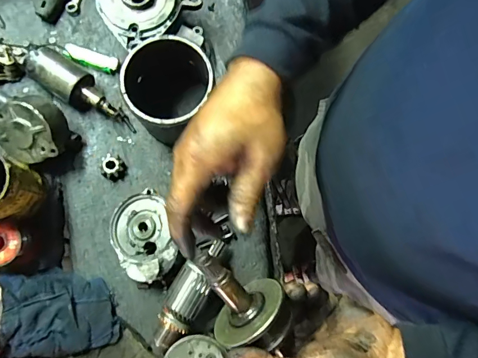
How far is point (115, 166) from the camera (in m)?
0.54
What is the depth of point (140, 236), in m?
0.49
